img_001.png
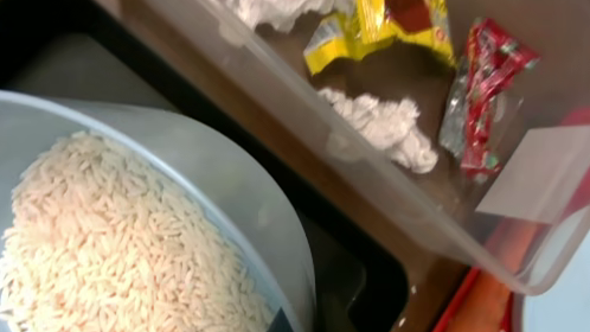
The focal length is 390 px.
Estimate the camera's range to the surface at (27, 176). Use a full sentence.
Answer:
The distance between the lens and the surface at (27, 176) is 12.2 cm.
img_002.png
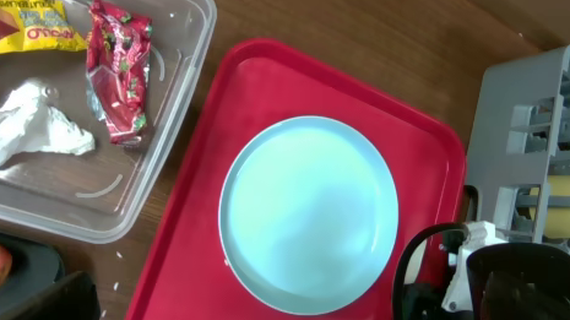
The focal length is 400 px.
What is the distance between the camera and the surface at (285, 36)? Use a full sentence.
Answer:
From the viewpoint of this photo, the surface at (285, 36) is 40.6 cm away.
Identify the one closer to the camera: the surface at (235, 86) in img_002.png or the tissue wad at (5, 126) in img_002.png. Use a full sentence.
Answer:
From the camera's viewpoint, the closer of the surface at (235, 86) in img_002.png and the tissue wad at (5, 126) in img_002.png is the tissue wad at (5, 126) in img_002.png.
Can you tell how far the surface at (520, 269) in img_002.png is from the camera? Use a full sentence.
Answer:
In camera coordinates, the surface at (520, 269) in img_002.png has a depth of 21.1 cm.
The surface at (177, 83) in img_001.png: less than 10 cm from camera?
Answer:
No
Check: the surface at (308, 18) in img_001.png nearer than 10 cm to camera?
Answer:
No
